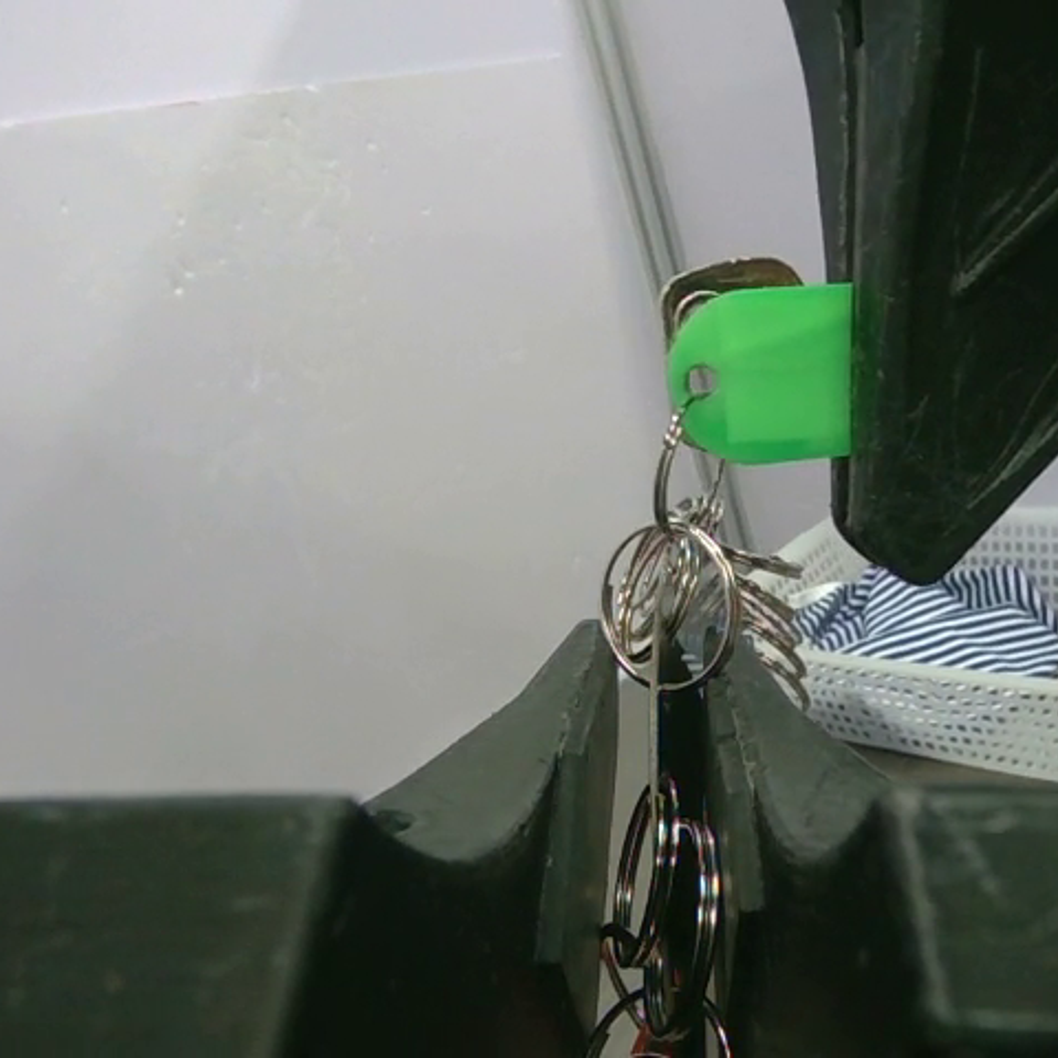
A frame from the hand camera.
width of the green key in scene ... 2 cm
the green key depth ... 12 cm
